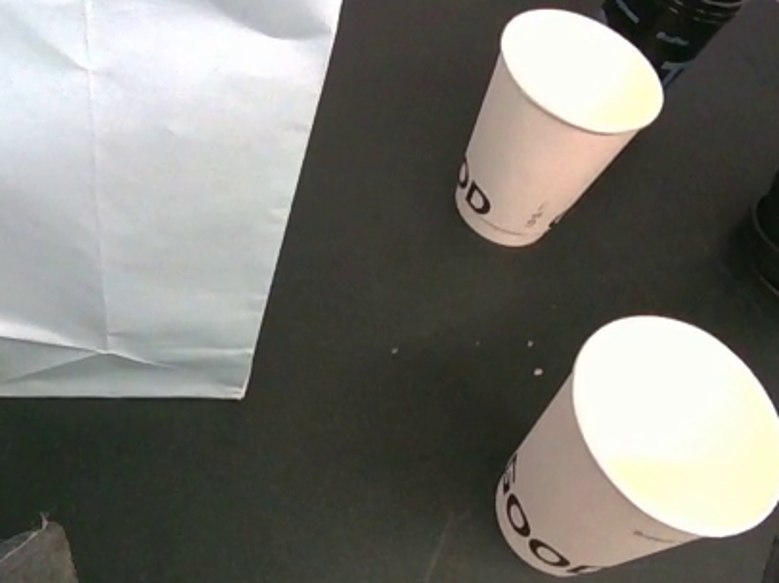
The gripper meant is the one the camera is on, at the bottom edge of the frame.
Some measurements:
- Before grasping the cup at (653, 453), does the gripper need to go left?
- Nope
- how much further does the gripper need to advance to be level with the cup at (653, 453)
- ~194 millimeters
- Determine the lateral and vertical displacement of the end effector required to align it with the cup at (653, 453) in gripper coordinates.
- Right: 98 millimeters, down: 118 millimeters
